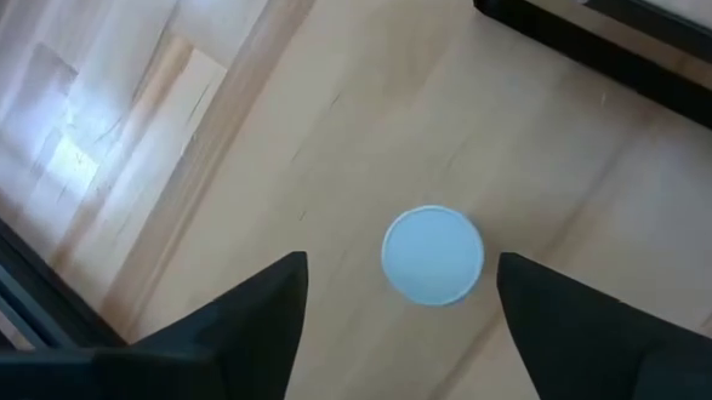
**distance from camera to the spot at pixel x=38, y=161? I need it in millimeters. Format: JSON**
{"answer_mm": 232}

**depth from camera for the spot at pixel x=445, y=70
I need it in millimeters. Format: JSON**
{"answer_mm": 160}

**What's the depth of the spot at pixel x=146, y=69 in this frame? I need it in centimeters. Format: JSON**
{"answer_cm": 20.9}

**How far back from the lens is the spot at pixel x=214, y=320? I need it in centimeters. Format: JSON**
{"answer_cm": 6.8}

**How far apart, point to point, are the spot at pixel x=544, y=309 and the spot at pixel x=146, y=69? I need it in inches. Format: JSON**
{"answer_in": 8.6}

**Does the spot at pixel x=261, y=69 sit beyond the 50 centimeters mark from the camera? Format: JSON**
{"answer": false}

